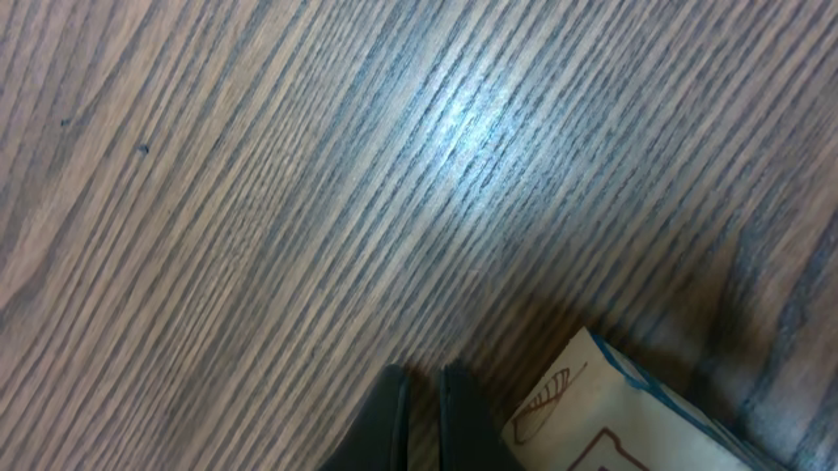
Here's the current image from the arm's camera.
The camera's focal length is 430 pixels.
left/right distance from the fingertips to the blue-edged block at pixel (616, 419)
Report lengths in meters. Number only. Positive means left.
-0.032
